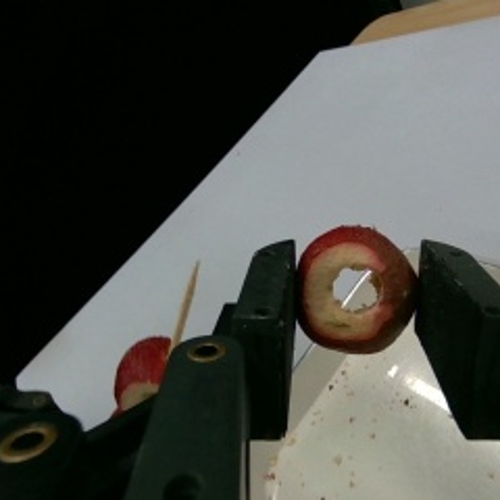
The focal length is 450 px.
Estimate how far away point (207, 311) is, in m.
0.342
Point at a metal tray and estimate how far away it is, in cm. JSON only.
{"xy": [376, 444], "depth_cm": 19.2}
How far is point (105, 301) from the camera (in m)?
0.472
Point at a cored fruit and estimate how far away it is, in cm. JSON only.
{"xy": [359, 330], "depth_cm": 8.3}
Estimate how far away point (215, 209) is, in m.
0.460
